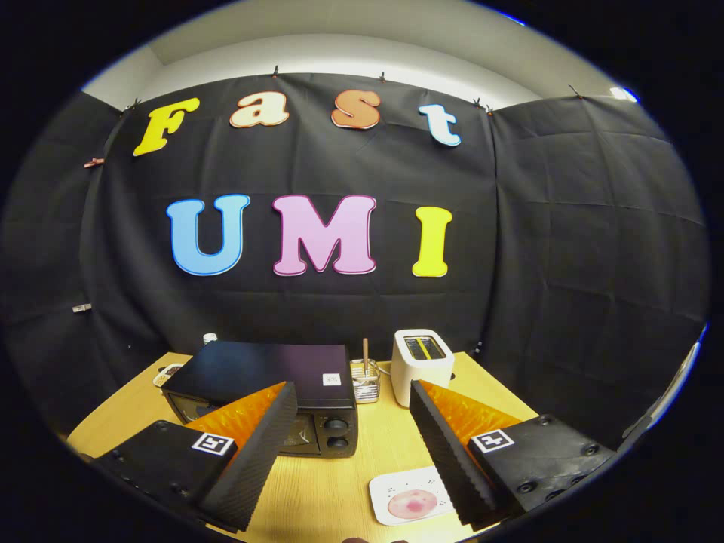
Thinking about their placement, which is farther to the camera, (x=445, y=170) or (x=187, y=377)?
(x=445, y=170)

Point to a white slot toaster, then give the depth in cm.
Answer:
[421,363], 49.9 cm

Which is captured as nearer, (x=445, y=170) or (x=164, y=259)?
(x=164, y=259)

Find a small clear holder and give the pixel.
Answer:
(366, 383)

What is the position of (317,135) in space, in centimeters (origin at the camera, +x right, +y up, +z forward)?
(-17.3, 62.4, 83.3)

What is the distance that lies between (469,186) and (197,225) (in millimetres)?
1162

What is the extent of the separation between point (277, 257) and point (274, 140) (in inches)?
21.16

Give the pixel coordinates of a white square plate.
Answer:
[399, 486]

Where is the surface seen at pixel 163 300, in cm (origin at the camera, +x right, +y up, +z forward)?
(-76.2, -11.8, 71.8)

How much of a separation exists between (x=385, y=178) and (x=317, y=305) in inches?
24.69

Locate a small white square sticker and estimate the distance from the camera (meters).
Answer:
(332, 379), 0.374 meters

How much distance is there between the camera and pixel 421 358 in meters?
0.523

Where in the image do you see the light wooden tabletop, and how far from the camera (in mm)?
(388, 437), 412 mm

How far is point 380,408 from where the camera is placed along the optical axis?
0.528 meters

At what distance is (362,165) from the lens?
0.893m

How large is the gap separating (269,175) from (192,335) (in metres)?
0.767

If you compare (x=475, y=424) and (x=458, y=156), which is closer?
(x=475, y=424)

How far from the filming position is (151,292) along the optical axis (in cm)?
68.5

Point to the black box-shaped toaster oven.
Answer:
(267, 381)

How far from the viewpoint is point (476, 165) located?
1.023 metres

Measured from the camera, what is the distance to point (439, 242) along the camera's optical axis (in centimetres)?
98.8

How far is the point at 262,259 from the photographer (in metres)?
0.830

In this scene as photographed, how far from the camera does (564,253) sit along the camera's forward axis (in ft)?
2.431
